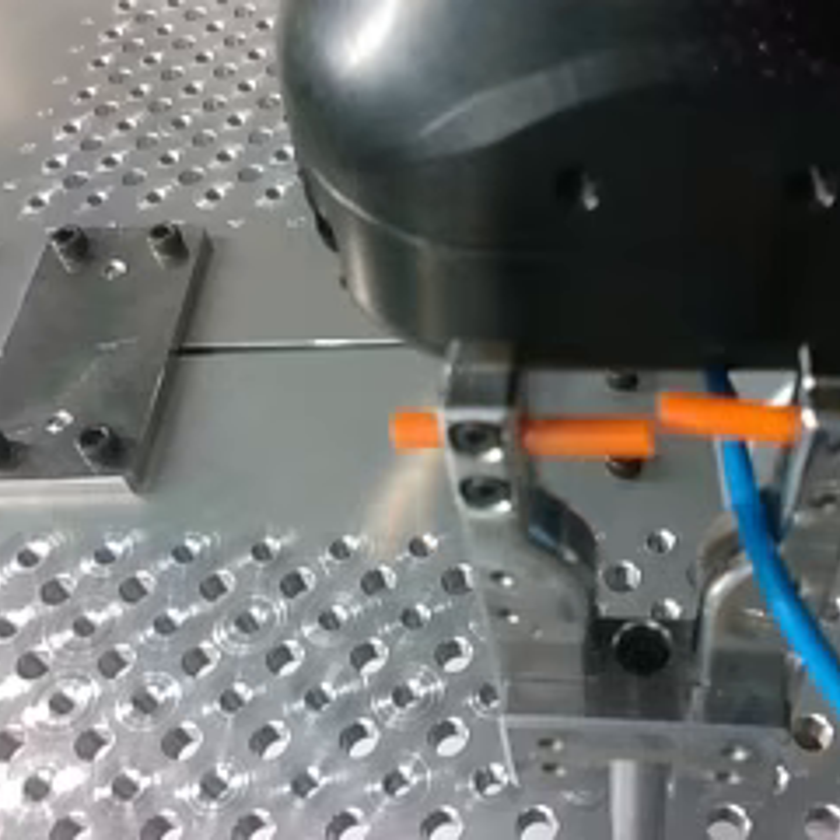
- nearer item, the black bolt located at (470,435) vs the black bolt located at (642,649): the black bolt located at (470,435)
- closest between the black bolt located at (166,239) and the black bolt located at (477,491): the black bolt located at (477,491)
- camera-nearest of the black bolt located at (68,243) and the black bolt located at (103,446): the black bolt located at (103,446)
